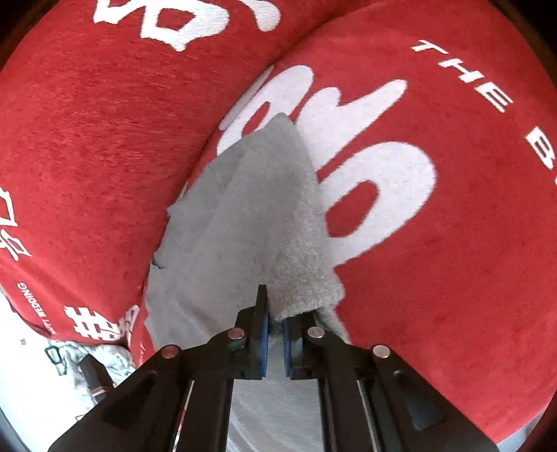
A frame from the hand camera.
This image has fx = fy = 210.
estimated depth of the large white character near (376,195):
12 centimeters
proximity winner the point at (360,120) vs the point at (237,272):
The point at (360,120)
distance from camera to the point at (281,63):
18 centimeters
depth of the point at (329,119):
15 centimeters
